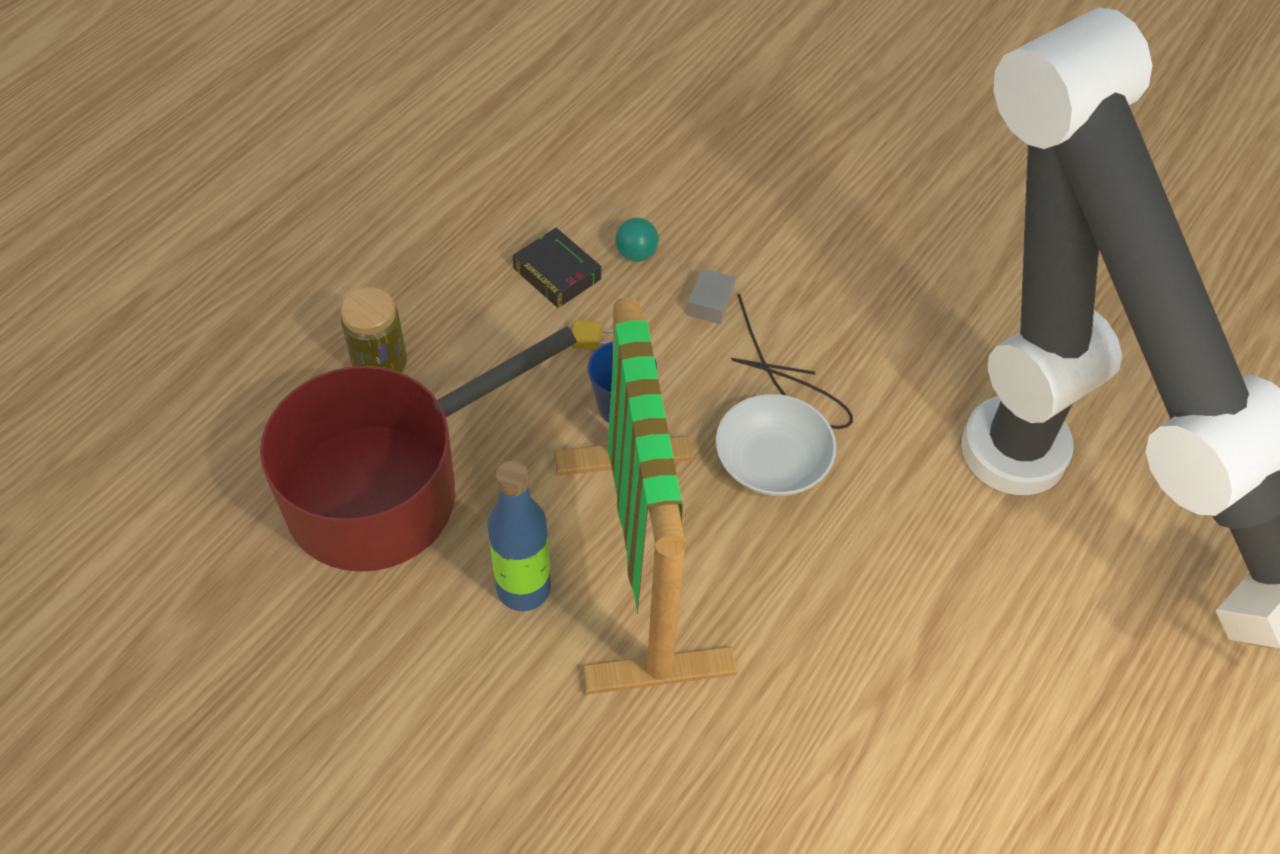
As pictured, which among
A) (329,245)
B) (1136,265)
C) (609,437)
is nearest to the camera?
(1136,265)

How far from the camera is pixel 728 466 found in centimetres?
155.7

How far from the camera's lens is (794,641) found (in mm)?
1458

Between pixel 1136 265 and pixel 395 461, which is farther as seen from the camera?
pixel 395 461

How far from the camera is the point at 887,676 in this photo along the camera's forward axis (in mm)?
1438

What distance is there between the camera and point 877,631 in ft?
4.81

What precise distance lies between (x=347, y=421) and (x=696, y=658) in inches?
19.49

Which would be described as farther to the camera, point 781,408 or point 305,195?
point 305,195

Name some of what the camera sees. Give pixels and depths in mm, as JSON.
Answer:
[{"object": "bowl", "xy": [775, 444], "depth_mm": 1597}, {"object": "charger", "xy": [588, 334], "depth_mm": 1660}]

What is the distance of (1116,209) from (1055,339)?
207mm

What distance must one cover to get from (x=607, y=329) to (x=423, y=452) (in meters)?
0.28

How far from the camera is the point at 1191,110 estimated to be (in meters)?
1.94

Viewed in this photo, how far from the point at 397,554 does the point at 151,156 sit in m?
0.74

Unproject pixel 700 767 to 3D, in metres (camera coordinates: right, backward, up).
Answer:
(0.061, -1.377, -0.345)

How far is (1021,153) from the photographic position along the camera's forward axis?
74.25 inches

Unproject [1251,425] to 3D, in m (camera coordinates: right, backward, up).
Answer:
(0.546, -1.212, 0.001)

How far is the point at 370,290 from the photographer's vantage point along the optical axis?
5.185ft

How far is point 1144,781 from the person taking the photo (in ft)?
4.53
